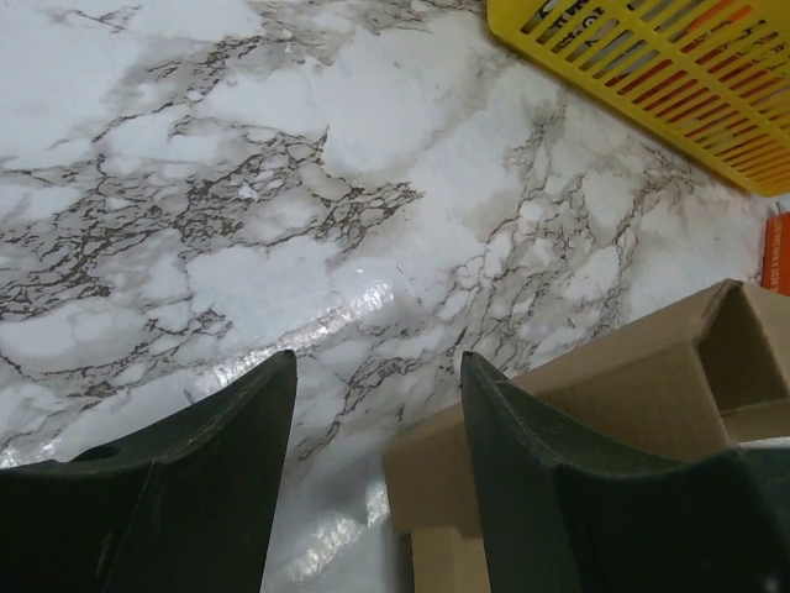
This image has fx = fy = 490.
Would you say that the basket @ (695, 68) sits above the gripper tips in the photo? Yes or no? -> Yes.
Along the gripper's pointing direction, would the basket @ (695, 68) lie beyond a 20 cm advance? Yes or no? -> Yes
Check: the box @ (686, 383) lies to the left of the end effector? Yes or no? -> No
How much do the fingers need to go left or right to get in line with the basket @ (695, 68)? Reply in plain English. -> The sideways correction needed to align the end effector with the basket @ (695, 68) is 21.3 cm to the right.
